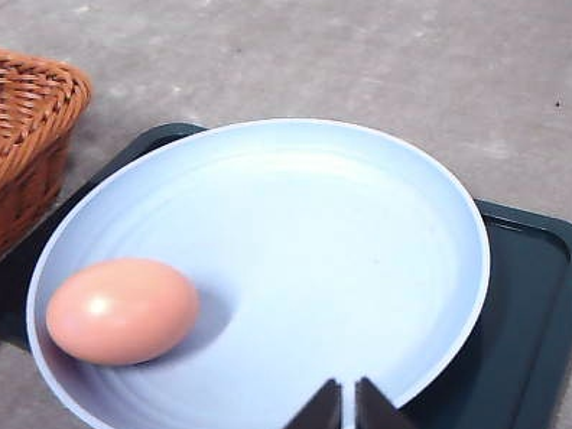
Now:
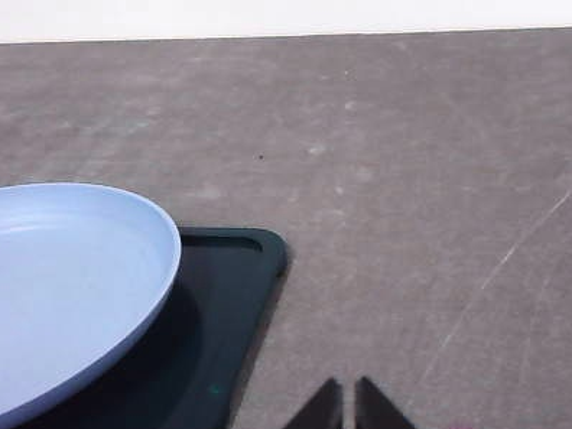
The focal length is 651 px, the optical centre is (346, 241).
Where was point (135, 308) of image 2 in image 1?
[429, 310]
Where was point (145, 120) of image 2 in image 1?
[420, 27]
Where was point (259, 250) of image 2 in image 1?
[565, 253]
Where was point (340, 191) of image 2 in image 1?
out of view
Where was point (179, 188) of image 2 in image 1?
[462, 135]
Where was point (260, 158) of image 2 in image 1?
[557, 106]
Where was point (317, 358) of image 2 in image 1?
out of view
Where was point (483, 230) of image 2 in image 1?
out of view
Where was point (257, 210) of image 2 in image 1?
[556, 185]
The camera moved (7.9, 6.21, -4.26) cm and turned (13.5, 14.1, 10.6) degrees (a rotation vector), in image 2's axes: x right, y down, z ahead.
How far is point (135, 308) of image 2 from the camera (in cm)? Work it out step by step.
Match in image 1: (429, 310)
Lens distortion: small
Without the rotation = (429, 310) rotated by (-13.5, -14.1, -10.6) degrees = (295, 469)
Parallax in y = 469 - 308 = 161 px
Pixels from centre = 469 - 241 = 228 px
Depth = (focal length × move down - pixels from centre × move ahead) / parallax = (651 × 6.21 - 228 × (-4.26)) / 161 = (4042.71 - (-971.28)) / 161 = 5013.99 / 161 = 31.1 cm
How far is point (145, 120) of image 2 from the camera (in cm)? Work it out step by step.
Match in image 1: (420, 27)
Lens distortion: small
Without the rotation = (420, 27) rotated by (-13.5, -14.1, -10.6) degrees = (234, 191)
Parallax in x = 234 - 145 = 89 px
Pixels from centre = 234 - 346 = -112 px
Depth = (focal length × move right - pixels from centre × move ahead) / parallax = (651 × 7.9 - (-112) × (-4.26)) / 89 = (5142.9 - 477.12) / 89 = 4665.78 / 89 = 52.4 cm
